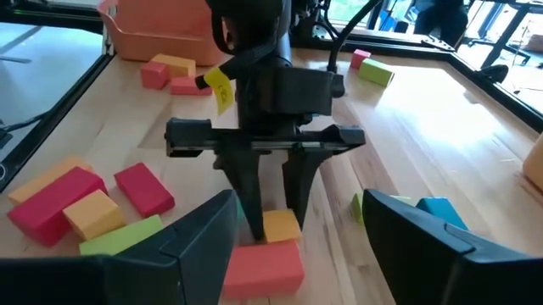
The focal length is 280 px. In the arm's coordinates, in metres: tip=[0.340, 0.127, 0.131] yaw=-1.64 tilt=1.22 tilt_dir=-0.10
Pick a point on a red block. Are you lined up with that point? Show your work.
Red block: at (36, 216)
Going straight down, the gripper lands: below the image
Gap right in the image ≈ -0.185 m
Gap up in the image ≈ 0.055 m
Image right, in the arm's axes = (cos(yaw), sin(yaw)) = (cos(-1.64), sin(-1.64)) = (-0.069, -0.998)
Image up, in the arm's axes = (-sin(yaw), cos(yaw)) = (0.998, -0.069)
Move = gap right × image right + gap up × image up = -0.185 × (-0.069, -0.998) + 0.055 × (0.998, -0.069) = (0.068, 0.181) m
New position = tip + move = (0.340, 0.127) + (0.068, 0.181) = (0.408, 0.308) m
Distance to move = √(0.068² + 0.181²) = 0.193 m
Lined up (within 0.02 m)? 0.193 ≥ 0.02, so no
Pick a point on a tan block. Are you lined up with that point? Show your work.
Tan block: at (95, 216)
Going straight down, the gripper lands: below the image
Gap right in the image ≈ -0.145 m
Gap up in the image ≈ 0.060 m
Image right, in the arm's axes = (cos(yaw), sin(yaw)) = (cos(-1.64), sin(-1.64)) = (-0.069, -0.998)
Image up, in the arm's axes = (-sin(yaw), cos(yaw)) = (0.998, -0.069)
Move = gap right × image right + gap up × image up = -0.145 × (-0.069, -0.998) + 0.060 × (0.998, -0.069) = (0.070, 0.141) m
New position = tip + move = (0.340, 0.127) + (0.070, 0.141) = (0.410, 0.268) m
Distance to move = √(0.070² + 0.141²) = 0.157 m
Lined up (within 0.02 m)? 0.157 ≥ 0.02, so no
